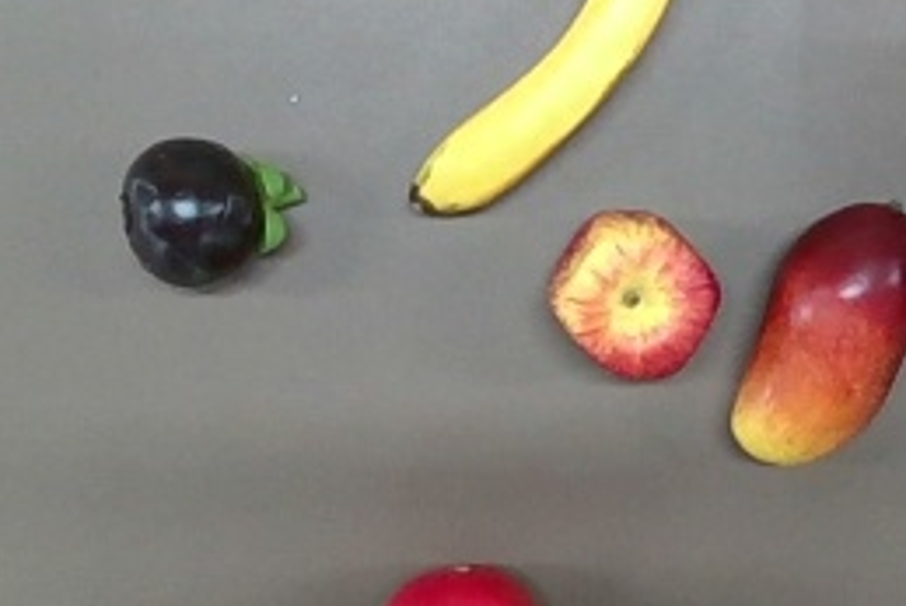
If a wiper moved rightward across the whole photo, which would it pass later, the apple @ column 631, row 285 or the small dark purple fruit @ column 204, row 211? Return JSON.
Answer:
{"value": "the apple"}
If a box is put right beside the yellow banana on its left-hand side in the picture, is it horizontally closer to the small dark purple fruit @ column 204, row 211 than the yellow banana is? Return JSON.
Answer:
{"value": "yes"}
